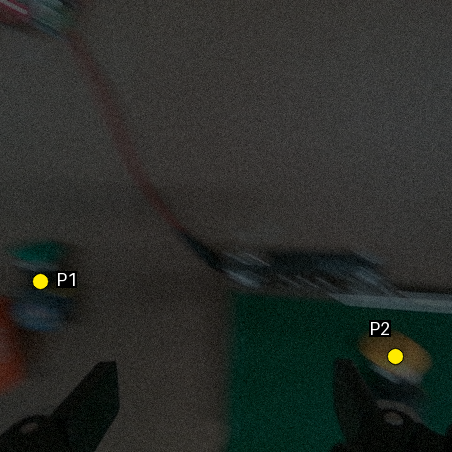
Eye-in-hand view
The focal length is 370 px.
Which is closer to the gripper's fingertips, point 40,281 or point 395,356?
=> point 395,356
